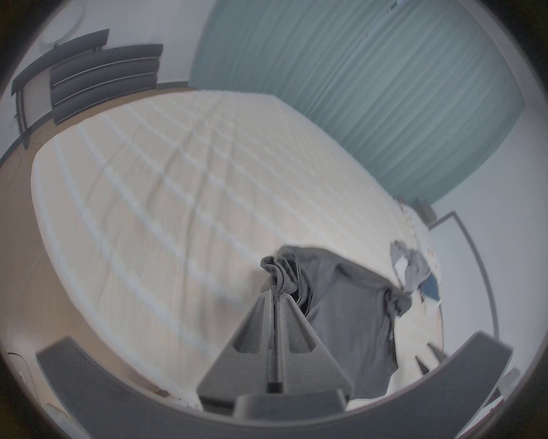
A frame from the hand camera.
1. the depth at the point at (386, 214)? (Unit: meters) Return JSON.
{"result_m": 0.750}
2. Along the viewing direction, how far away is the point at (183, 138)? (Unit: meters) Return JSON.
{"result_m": 0.299}
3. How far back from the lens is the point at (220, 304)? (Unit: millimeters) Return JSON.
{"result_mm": 180}
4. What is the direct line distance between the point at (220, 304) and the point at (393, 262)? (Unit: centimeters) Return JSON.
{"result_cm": 63.3}
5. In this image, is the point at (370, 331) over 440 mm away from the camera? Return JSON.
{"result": false}
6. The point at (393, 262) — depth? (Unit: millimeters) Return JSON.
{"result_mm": 481}
